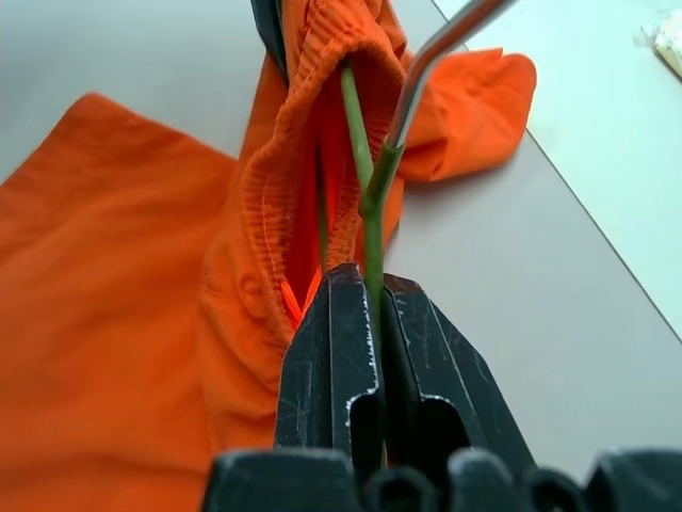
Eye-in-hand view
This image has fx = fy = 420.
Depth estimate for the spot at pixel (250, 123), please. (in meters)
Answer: Approx. 0.246 meters
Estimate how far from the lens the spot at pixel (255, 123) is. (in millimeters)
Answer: Approx. 240 millimeters
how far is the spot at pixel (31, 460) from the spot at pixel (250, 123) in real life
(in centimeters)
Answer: Approx. 19.1 centimeters
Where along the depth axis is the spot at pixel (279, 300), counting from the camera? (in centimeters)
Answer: Approx. 13.8 centimeters
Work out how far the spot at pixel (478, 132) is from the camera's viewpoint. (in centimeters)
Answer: Approx. 25.7 centimeters
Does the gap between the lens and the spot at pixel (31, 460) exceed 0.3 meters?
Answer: No
